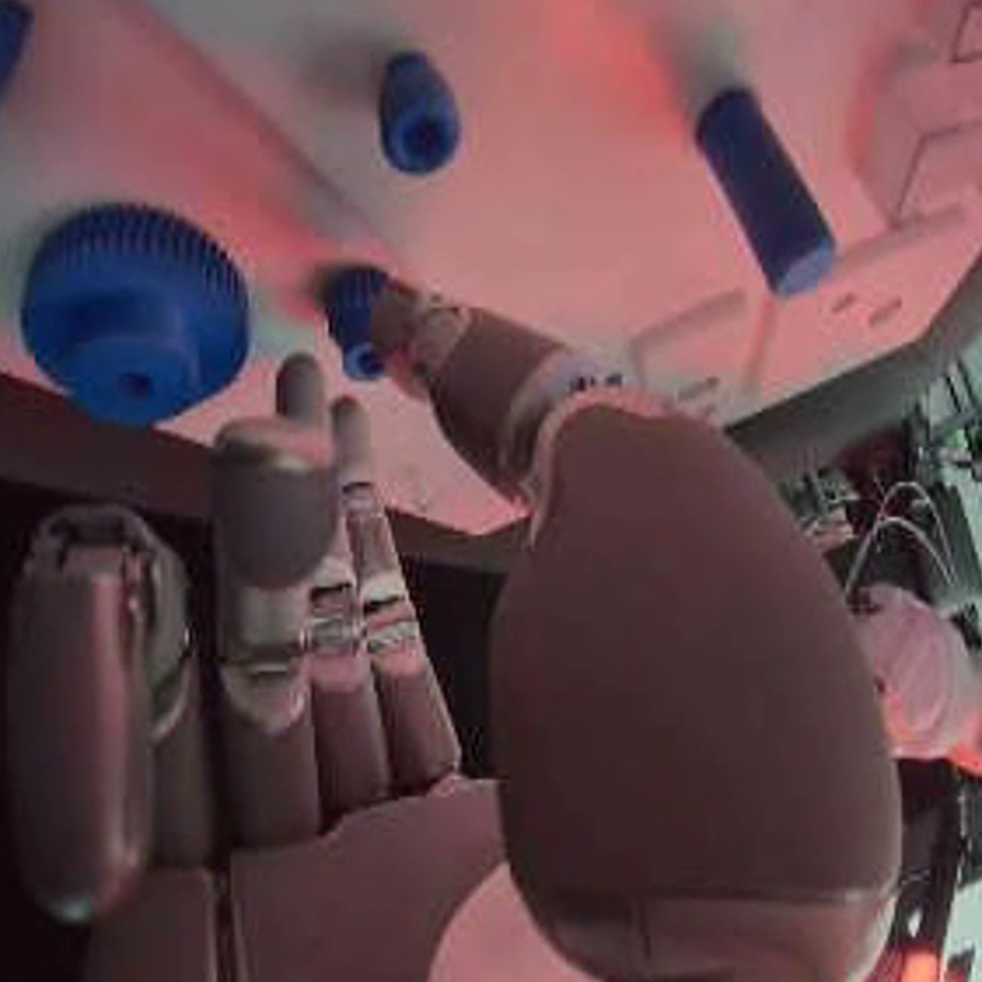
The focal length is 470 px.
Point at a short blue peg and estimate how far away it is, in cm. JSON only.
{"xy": [414, 106], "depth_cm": 6.2}
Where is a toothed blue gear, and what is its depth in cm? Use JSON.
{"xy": [134, 309], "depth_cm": 8.9}
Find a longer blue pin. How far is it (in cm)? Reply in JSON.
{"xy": [763, 186], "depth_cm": 7.6}
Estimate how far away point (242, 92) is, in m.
0.06
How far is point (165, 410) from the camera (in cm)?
11.6
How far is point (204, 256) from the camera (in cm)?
9.6
